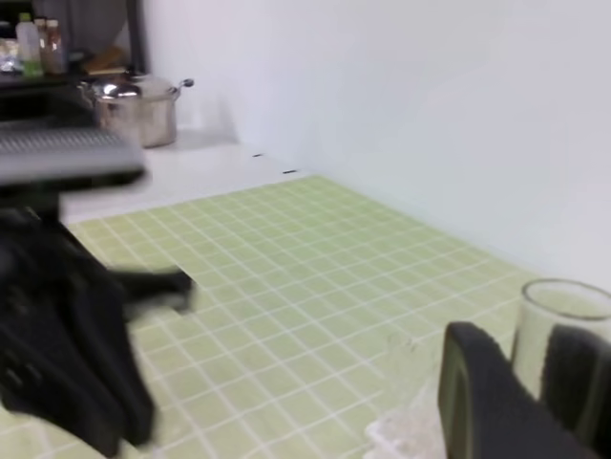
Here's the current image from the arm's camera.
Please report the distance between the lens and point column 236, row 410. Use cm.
About 54.7 cm.
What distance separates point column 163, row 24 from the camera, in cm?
About 168.2 cm.
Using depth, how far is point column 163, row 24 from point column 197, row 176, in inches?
About 27.3 in.
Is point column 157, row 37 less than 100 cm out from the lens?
No.
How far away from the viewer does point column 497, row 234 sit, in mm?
About 872 mm.
